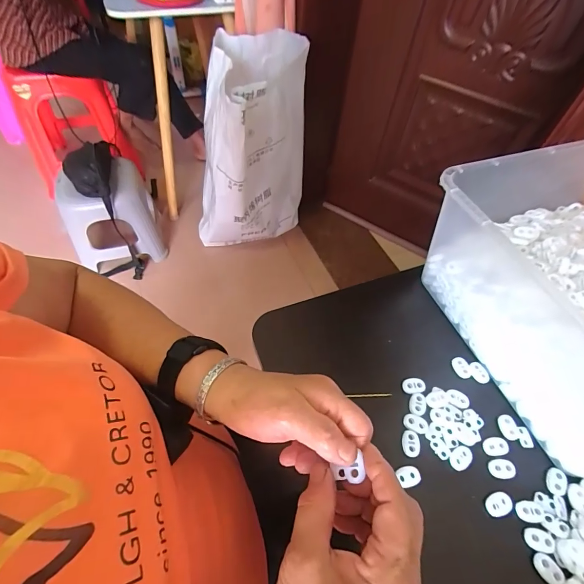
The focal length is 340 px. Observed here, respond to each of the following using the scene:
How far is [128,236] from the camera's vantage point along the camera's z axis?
1.240 meters

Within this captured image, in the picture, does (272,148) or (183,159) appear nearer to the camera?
(272,148)

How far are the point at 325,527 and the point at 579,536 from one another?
0.230 m

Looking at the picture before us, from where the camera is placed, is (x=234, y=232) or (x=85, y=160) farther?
(x=234, y=232)

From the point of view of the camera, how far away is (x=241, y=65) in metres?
1.096

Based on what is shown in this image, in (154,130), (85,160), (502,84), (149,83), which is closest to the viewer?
(502,84)

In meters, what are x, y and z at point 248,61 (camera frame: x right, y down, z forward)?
(-0.136, -0.728, 1.083)

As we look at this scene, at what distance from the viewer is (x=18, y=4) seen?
103.0cm

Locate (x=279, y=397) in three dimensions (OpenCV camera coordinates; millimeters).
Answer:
(-9, 71, 231)

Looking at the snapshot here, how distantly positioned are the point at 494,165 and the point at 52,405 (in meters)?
0.411

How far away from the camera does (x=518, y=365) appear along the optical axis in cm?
33.8

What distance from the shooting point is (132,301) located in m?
0.327

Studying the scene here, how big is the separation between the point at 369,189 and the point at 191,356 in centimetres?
136.4

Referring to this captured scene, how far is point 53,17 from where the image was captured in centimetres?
112.8

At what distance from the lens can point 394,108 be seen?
121.0 centimetres

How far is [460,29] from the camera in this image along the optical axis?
90.2cm

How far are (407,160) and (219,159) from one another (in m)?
0.690

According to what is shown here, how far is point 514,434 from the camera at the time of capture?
1.063 ft

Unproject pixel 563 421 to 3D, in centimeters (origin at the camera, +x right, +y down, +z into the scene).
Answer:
(25.0, 11.9, 31.6)

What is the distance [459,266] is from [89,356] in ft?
1.157

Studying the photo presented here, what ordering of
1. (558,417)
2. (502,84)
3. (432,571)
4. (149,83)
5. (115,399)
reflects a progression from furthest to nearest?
(149,83) > (502,84) > (558,417) > (432,571) > (115,399)

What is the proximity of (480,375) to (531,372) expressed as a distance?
0.045 m

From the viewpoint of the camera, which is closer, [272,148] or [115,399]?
[115,399]
